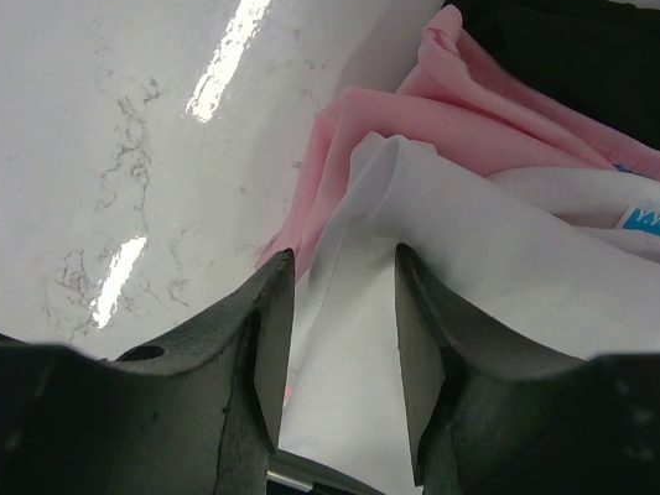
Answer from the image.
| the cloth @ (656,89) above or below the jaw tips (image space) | above |
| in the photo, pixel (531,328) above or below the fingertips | below |
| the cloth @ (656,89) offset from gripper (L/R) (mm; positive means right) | 107 |
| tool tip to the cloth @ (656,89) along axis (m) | 0.052 |
